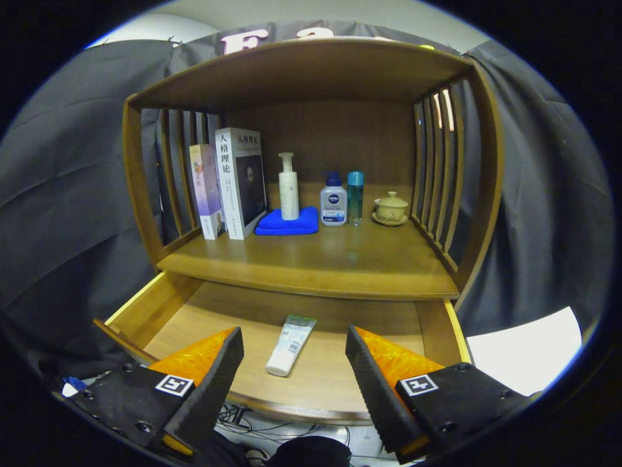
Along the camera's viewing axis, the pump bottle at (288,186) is 0.486 m out.
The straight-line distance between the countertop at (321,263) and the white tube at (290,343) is 0.153 m.
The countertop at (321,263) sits 0.346 m from the camera.
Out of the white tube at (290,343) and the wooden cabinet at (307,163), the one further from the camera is the wooden cabinet.
